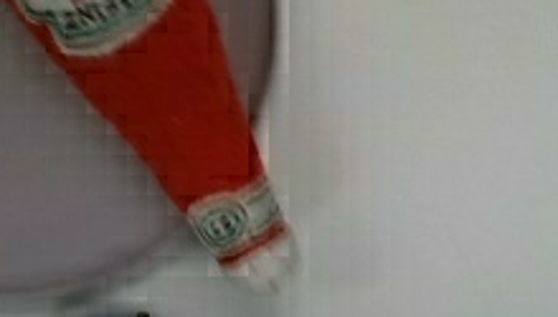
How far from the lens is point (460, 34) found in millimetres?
371

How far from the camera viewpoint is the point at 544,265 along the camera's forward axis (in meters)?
0.355

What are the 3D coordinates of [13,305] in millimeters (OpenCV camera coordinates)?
(-115, 64, 328)

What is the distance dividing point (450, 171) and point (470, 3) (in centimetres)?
7.8

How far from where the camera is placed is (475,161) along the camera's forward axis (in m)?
0.361

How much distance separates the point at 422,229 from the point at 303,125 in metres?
0.070

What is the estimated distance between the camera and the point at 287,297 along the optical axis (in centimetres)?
34.1

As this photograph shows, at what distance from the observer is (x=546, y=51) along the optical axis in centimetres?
37.4

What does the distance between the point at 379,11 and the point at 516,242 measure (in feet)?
0.392

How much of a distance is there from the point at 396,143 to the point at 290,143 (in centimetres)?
4.7

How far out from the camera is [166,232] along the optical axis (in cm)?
33.4

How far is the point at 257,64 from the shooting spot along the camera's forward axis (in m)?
0.357

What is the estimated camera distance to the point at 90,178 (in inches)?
13.00

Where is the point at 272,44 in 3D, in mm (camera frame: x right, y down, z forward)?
(-3, -51, 360)

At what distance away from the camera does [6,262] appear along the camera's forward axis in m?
0.321

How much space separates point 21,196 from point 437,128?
0.610ft

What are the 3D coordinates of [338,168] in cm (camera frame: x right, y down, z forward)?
(2.6, 0.5, 35.3)

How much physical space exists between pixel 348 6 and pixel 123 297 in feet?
0.545
